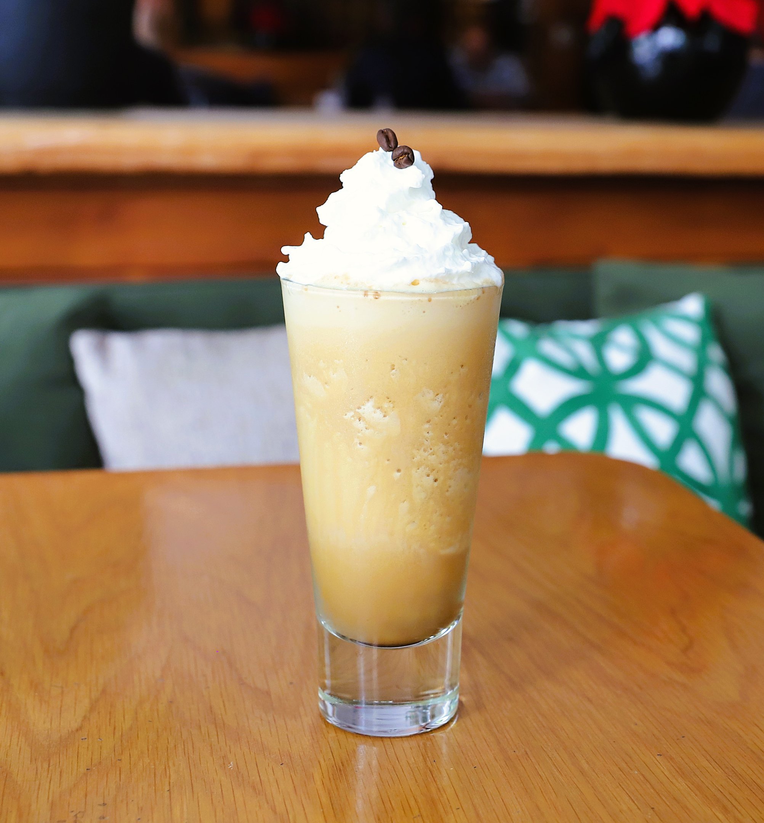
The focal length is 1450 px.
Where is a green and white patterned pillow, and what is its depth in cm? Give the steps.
Position in the image: (624, 395)
Edges: (493, 363), (737, 425)
Size in the image = √((737 - 493)² + (425 - 363)²) = 252 px
Actual size ≈ 31.0 cm
Distance = focal length × actual size / size in the image = 1450 × 31.0 / 252 = 178.4 cm
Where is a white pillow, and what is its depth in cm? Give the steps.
Position in the image: (188, 397)
Edges: (82, 387), (293, 407)
Size in the image = √((293 - 82)² + (407 - 387)²) = 212 px
Actual size ≈ 26.2 cm
Distance = focal length × actual size / size in the image = 1450 × 26.2 / 212 = 179.2 cm
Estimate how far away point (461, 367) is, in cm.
106.1
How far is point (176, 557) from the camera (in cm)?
129.4
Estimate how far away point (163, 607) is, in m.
1.217
